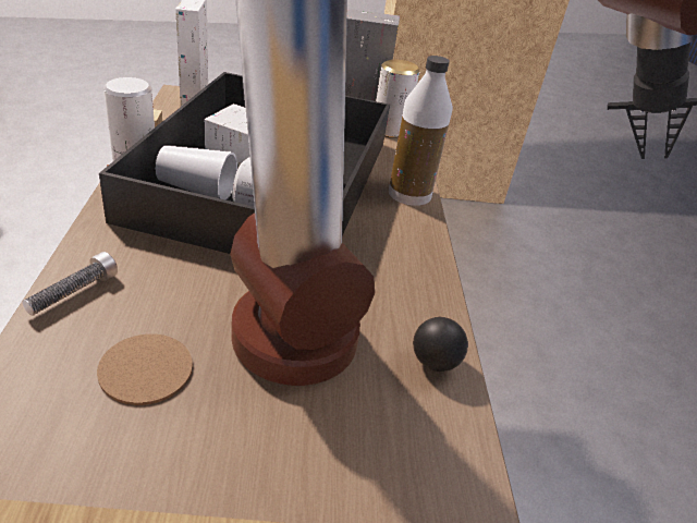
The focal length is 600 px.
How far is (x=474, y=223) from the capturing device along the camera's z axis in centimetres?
217.6

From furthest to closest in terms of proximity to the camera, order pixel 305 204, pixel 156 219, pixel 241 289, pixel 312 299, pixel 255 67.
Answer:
pixel 156 219 → pixel 241 289 → pixel 312 299 → pixel 305 204 → pixel 255 67

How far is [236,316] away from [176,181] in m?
0.29

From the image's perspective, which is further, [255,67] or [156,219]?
[156,219]

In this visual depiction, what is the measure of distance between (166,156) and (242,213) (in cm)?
18.1

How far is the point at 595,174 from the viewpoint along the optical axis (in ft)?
8.55

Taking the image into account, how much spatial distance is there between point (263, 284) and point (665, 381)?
1463mm

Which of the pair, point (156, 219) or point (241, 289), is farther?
point (156, 219)

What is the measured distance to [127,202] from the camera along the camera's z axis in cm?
75.2

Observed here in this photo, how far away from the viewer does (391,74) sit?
3.357 feet

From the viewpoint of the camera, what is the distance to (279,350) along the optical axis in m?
0.59

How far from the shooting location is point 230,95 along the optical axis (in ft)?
3.52

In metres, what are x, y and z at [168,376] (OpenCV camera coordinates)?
(-0.177, 0.113, 0.586)

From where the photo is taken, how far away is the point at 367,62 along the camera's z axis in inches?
42.34

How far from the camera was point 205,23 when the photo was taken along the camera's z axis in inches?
40.79

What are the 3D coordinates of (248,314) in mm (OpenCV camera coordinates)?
(-104, 55, 626)

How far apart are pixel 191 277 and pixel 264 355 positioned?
18.4 centimetres
